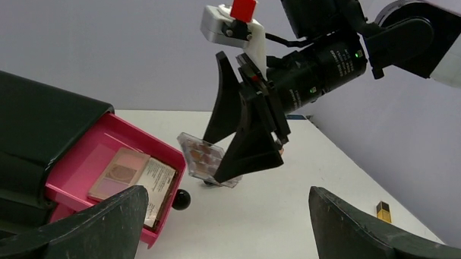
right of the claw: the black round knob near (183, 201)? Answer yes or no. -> No.
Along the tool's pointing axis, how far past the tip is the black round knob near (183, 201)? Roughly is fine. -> About 6 inches.
